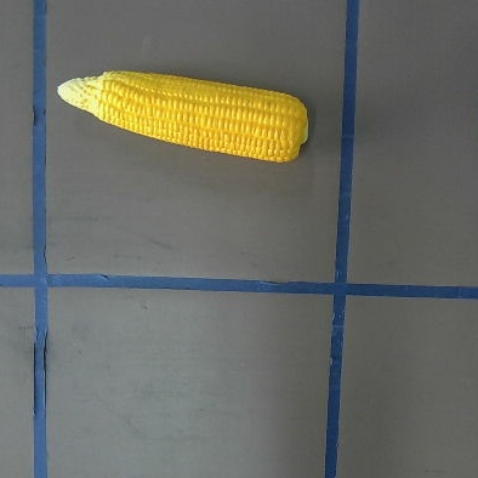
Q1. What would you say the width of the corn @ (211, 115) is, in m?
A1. ~0.046 m

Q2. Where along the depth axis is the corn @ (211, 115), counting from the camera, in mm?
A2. ~394 mm

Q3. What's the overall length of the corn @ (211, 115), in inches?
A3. ~7.2 in

